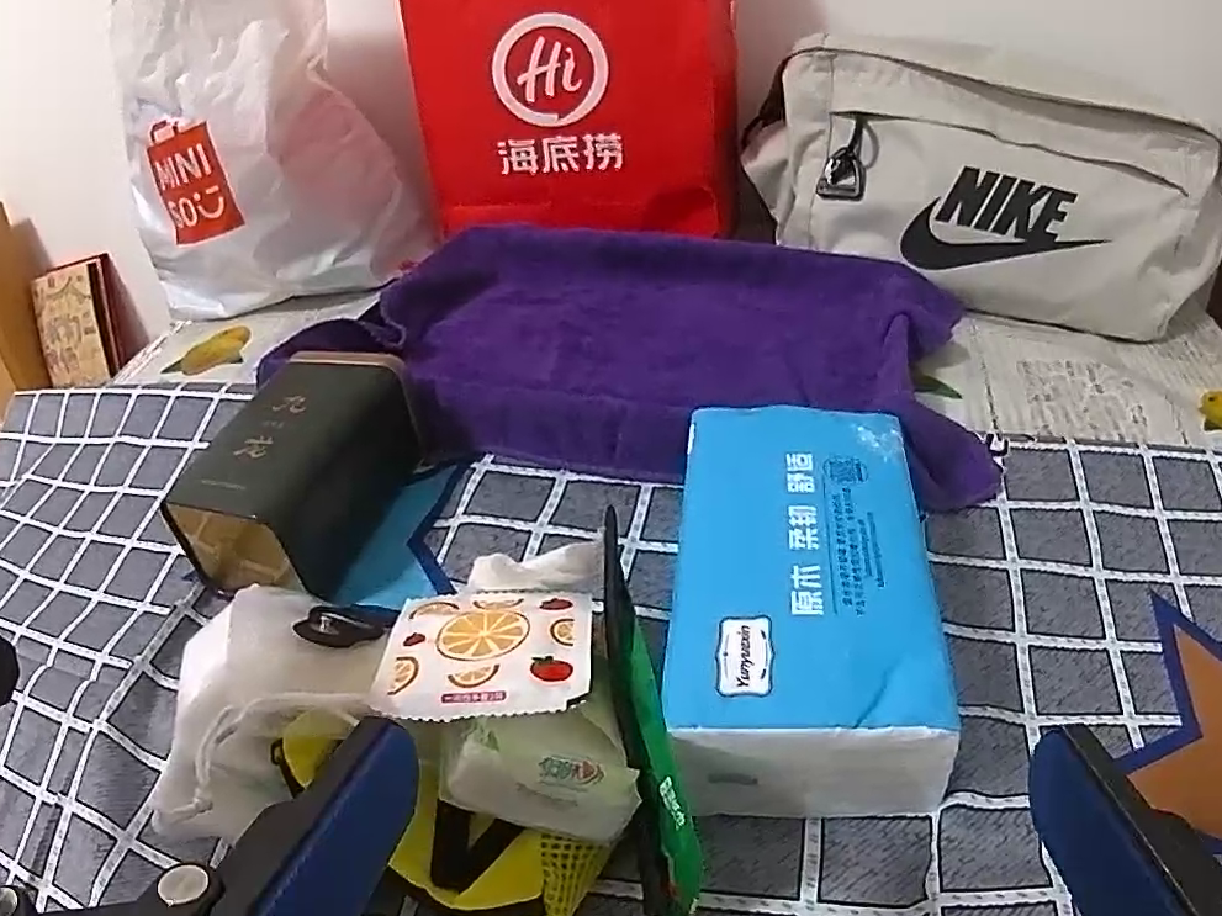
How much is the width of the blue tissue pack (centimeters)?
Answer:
8.4 centimeters
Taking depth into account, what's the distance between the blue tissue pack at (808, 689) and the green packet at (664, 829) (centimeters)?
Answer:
5.7 centimeters
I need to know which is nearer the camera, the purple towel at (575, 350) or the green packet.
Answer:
The green packet
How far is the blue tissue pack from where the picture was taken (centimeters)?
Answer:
21.2 centimeters
